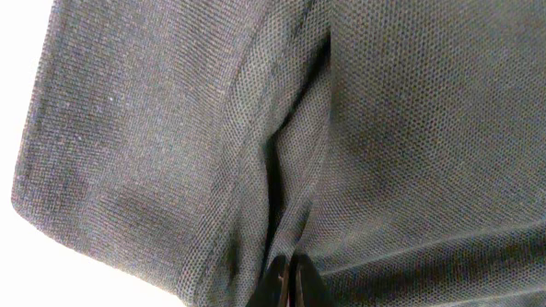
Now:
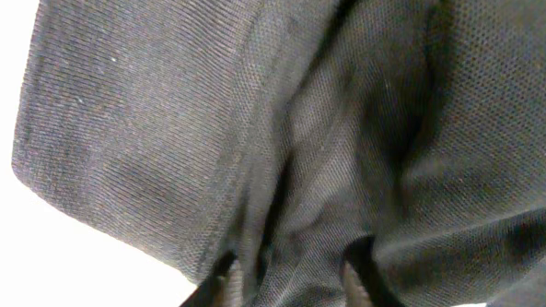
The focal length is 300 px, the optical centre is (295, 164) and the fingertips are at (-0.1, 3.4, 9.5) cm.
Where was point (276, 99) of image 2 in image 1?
[263, 134]
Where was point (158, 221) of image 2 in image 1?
[156, 248]
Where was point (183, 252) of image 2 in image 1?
[181, 276]
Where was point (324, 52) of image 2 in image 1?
[307, 91]
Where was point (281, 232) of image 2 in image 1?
[271, 258]
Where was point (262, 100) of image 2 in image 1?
[250, 136]
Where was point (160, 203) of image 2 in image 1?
[157, 230]
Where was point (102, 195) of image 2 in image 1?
[99, 225]
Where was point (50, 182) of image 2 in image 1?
[48, 214]
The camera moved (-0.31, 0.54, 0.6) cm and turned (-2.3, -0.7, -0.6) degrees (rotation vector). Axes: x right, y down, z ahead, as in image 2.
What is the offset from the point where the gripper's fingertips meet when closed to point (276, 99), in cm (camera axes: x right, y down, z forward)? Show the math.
In image 1: (263, 134)
Lens distortion: small
Without the rotation = (263, 134) rotated by (2.3, 0.7, 0.6) degrees = (267, 122)
Disparity in y = 122 - 99 = 23 px
Pixels from centre = 122 - 164 = -42 px
Depth = (focal length · move down - pixels from centre · move ahead) / disparity = (300 · 0.54 - (-42) · 0.6) / 23 = (162 - (-25.2)) / 23 = 187.2 / 23 = 8.1 cm
Right of the camera = (x - centre x) · depth / focal length = (276 - 295) · 8.1 / 300 = -0.5 cm
Down from the camera = (y - centre y) · depth / focal length = (99 - 164) · 8.1 / 300 = -1.8 cm
Offset = (right, down, depth) - fingertips = (-0.5, -1.8, 8.1) - (-0.1, 3.4, 9.5) = (-0.4, -5.2, -1.4) cm
Would the fingertips close on that exact spot? no
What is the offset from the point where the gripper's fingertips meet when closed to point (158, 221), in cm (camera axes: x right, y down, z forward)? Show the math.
In image 1: (156, 248)
Lens distortion: small
Without the rotation = (156, 248) rotated by (2.3, 0.7, 0.6) degrees = (161, 233)
Disparity in y = 233 - 221 = 12 px
Pixels from centre = 233 - 164 = 69 px
Depth = (focal length · move down - pixels from centre · move ahead) / disparity = (300 · 0.54 - 69 · 0.6) / 12 = (162 - 41.4) / 12 = 120.6 / 12 = 10.0 cm
Right of the camera = (x - centre x) · depth / focal length = (158 - 295) · 10.0 / 300 = -4.6 cm
Down from the camera = (y - centre y) · depth / focal length = (221 - 164) · 10.0 / 300 = 1.9 cm
Offset = (right, down, depth) - fingertips = (-4.6, 1.9, 10.0) - (-0.1, 3.4, 9.5) = (-4.5, -1.5, 0.5) cm
Would the fingertips close on that exact spot? maybe
